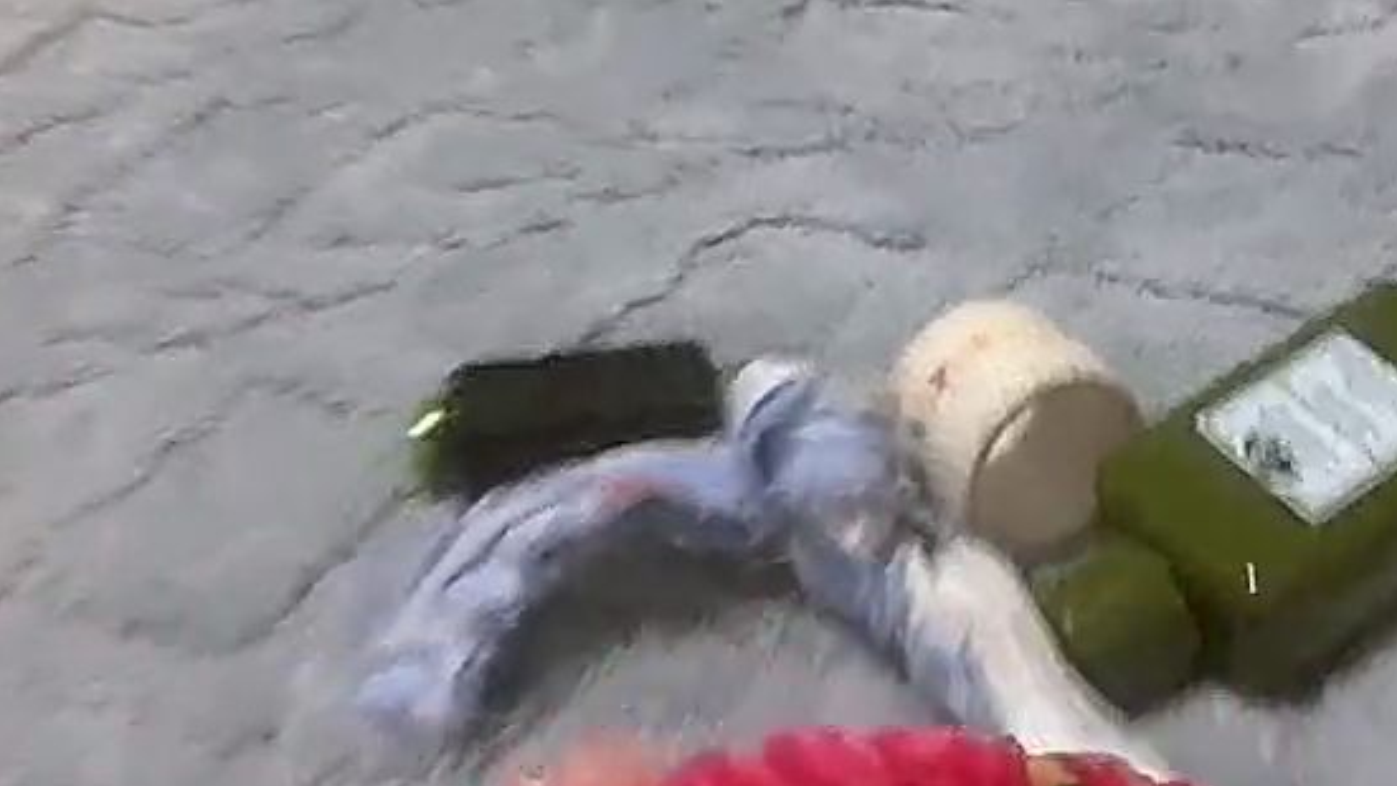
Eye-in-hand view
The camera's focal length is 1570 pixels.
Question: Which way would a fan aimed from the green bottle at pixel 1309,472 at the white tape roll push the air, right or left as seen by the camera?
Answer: left

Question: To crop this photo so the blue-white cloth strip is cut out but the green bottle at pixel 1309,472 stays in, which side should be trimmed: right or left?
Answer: left

